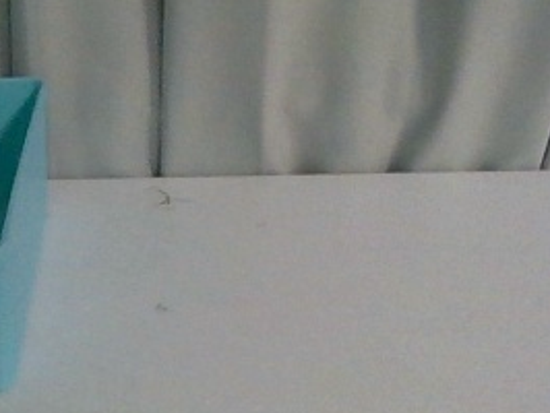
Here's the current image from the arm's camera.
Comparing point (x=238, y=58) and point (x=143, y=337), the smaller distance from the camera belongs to point (x=143, y=337).
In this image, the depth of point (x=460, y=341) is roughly 53 cm.
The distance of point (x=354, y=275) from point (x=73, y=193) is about 24 cm.
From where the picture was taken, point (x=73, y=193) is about 66 cm away.
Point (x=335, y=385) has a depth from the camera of 49 cm.
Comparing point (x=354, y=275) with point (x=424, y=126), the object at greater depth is point (x=424, y=126).
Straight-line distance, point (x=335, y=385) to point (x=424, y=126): 29 cm.
